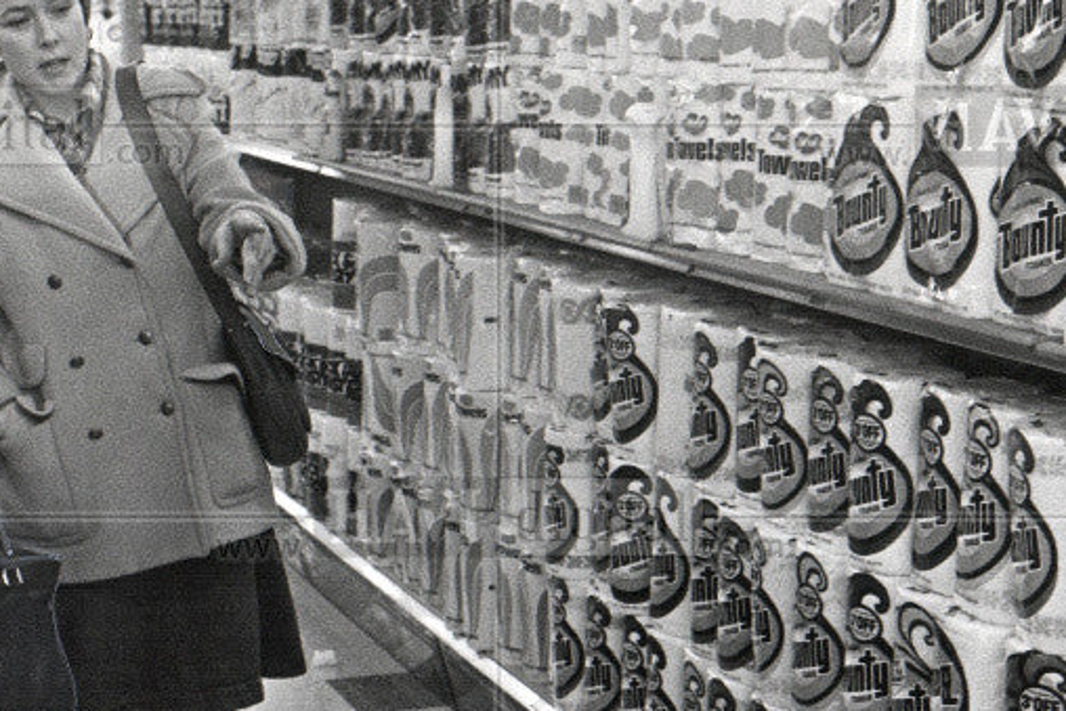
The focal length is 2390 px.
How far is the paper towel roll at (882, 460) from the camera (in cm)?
277.3
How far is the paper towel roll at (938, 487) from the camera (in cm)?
269.5
